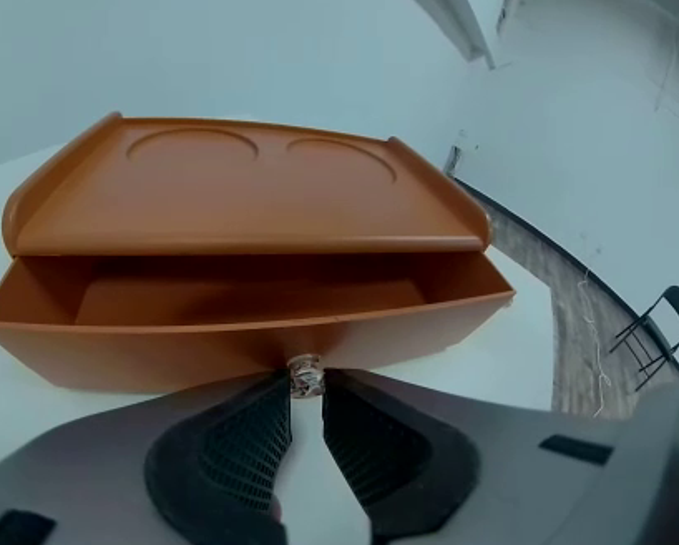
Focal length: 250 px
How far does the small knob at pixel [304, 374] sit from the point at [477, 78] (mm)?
3139 millimeters
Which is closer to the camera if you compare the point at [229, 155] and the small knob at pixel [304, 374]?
the small knob at pixel [304, 374]
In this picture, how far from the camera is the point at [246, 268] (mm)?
148 millimeters
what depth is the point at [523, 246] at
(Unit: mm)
2315 millimeters
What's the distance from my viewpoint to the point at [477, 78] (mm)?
2022 millimeters
